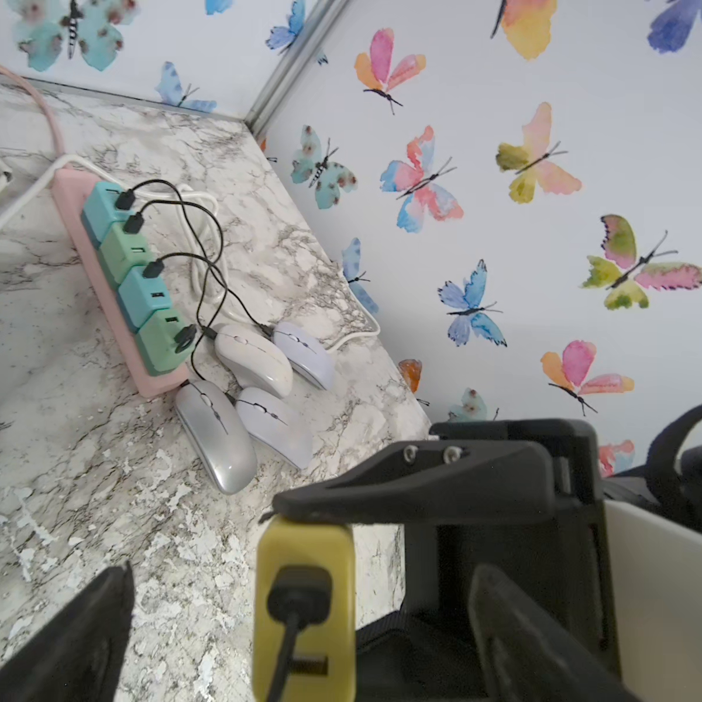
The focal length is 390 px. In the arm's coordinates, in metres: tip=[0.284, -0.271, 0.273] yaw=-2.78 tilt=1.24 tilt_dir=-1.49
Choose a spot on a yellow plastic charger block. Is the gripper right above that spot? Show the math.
Yellow plastic charger block: pixel (303, 625)
Going straight down, the gripper lands at: (294, 580)
Gap right in the picture: about 0.003 m
Gap up in the picture: about -0.009 m
Picture right, in the arm's axes = (cos(yaw), sin(yaw)) = (cos(-2.78), sin(-2.78)) = (-0.935, -0.354)
Picture up, in the arm's axes = (-sin(yaw), cos(yaw)) = (0.354, -0.935)
Move = gap right * picture right + gap up * picture up = 0.003 * (-0.935, -0.354) + (-0.009) * (0.354, -0.935) = (-0.006, 0.007) m
Target = tip + move = (0.284, -0.271) + (-0.006, 0.007) = (0.278, -0.264) m
Distance to move = sqrt((-0.006)^2 + 0.007^2) = 0.009 m
Lined up (within 0.02 m)? 0.009 < 0.02, so yes
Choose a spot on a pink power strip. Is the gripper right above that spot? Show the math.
Pink power strip: pixel (155, 382)
Going straight down, the gripper lands at: (294, 580)
Gap right in the picture: about 0.023 m (measured parallel to the ground, though from here the point appears left of the landing spot)
Gap up in the picture: about 0.184 m
Picture right, in the arm's axes = (cos(yaw), sin(yaw)) = (cos(-2.78), sin(-2.78)) = (-0.935, -0.354)
Picture up, in the arm's axes = (-sin(yaw), cos(yaw)) = (0.354, -0.935)
Move = gap right * picture right + gap up * picture up = 0.023 * (-0.935, -0.354) + 0.184 * (0.354, -0.935) = (0.044, -0.180) m
Target = tip + move = (0.284, -0.271) + (0.044, -0.180) = (0.328, -0.451) m
Distance to move = sqrt(0.044^2 + (-0.180)^2) = 0.185 m
Lined up (within 0.02 m)? 0.185 >= 0.02, so no
